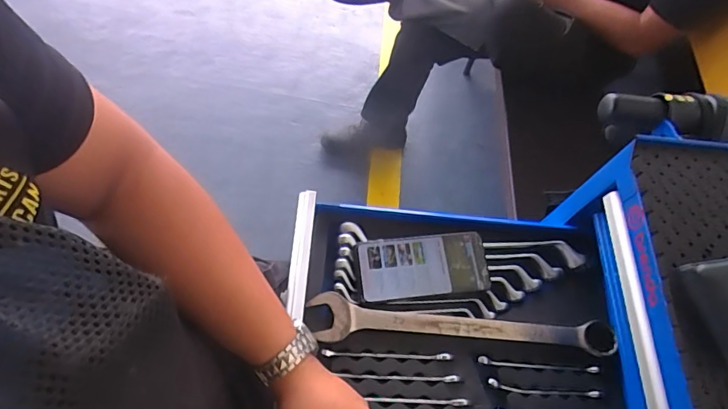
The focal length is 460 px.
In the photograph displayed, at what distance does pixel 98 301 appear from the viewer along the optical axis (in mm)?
181

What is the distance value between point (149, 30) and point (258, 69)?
48.7 centimetres

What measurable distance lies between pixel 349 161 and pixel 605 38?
837mm

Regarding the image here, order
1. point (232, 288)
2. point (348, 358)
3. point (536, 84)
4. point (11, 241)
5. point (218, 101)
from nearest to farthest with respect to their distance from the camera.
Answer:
point (11, 241)
point (232, 288)
point (348, 358)
point (536, 84)
point (218, 101)

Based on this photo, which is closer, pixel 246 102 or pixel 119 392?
pixel 119 392

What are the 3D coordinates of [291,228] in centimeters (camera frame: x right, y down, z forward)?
(-24.9, 8.1, 155.8)

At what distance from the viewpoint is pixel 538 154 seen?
4.670 feet

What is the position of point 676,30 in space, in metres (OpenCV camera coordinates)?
(0.643, -0.359, 0.940)

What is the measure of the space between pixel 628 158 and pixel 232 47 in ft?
5.458

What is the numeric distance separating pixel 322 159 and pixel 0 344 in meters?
1.462

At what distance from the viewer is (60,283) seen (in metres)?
0.174

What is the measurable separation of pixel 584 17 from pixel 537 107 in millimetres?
329

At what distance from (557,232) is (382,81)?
3.074ft

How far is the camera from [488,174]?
4.996 feet

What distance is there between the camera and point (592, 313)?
555mm

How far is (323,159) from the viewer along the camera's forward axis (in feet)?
5.241

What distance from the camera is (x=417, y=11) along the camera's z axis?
41.72 inches

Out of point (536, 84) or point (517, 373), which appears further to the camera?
point (536, 84)

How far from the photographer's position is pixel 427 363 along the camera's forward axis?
0.523 meters

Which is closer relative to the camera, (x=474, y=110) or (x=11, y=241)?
(x=11, y=241)

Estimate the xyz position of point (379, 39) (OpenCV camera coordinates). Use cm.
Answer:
(6.3, -67.6, 187.3)

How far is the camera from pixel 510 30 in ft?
3.058

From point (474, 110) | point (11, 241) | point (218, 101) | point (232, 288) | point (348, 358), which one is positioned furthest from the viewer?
point (218, 101)
